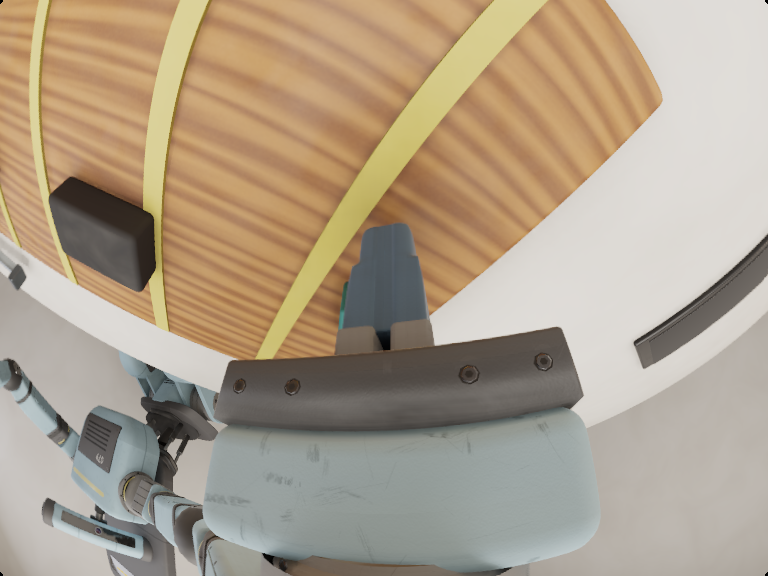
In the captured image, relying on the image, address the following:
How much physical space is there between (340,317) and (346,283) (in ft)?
0.08

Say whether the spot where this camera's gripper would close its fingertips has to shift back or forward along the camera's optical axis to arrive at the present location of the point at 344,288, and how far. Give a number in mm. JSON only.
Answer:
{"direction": "forward", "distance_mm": 56}

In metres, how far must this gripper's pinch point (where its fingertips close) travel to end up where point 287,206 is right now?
0.07

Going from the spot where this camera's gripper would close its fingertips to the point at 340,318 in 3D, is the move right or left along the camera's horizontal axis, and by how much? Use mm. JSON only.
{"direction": "left", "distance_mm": 32}

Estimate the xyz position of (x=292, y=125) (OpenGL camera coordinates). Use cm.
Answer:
(-4.2, 7.5, -11.4)

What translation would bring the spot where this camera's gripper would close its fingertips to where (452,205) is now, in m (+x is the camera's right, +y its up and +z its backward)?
(0.032, 0.030, -0.017)

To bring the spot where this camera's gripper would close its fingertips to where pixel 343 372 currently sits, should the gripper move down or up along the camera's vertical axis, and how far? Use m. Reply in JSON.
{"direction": "down", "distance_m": 0.035}

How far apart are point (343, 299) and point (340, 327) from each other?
0.064 ft

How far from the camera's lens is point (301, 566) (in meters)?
0.04

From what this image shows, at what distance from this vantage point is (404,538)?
39 millimetres

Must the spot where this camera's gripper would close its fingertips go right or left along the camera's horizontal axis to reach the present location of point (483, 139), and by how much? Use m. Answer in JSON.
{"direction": "right", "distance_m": 0.042}

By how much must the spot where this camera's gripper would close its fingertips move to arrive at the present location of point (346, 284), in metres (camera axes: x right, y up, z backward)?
(-0.029, -0.012, -0.057)

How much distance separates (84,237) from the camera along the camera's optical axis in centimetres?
11.7

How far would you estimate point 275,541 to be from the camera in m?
0.04

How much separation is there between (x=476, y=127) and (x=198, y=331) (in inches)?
11.59

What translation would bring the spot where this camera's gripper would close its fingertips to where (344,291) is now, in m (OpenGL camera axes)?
(-0.030, -0.016, -0.054)

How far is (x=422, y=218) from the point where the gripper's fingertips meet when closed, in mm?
38

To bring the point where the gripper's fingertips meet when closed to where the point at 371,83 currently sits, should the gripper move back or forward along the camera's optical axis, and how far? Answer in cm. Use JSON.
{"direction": "back", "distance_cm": 3.0}

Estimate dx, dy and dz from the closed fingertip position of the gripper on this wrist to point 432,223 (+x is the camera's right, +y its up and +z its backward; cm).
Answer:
(2.2, 2.2, -2.6)

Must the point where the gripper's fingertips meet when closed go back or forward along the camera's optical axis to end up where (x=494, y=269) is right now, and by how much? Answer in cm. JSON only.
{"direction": "forward", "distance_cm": 8.2}
